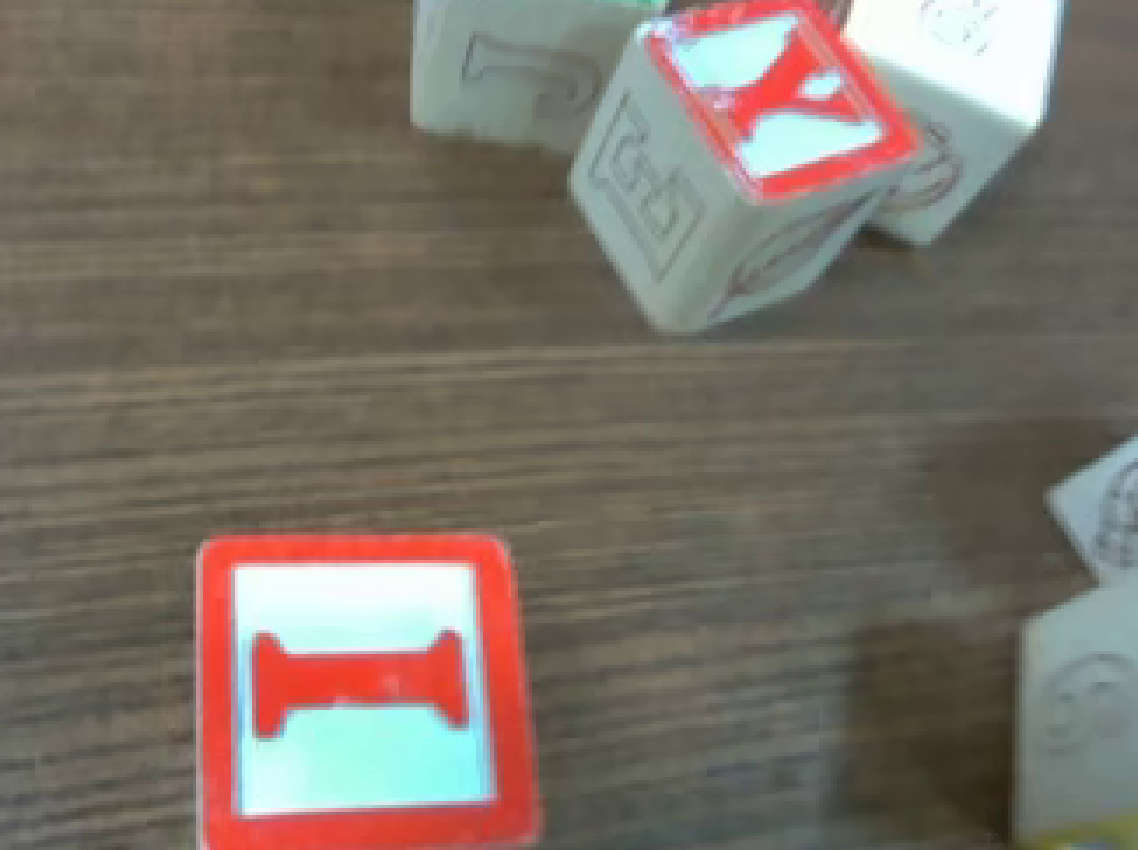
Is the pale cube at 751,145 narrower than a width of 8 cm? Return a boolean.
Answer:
true
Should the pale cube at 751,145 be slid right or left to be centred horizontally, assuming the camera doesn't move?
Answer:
left
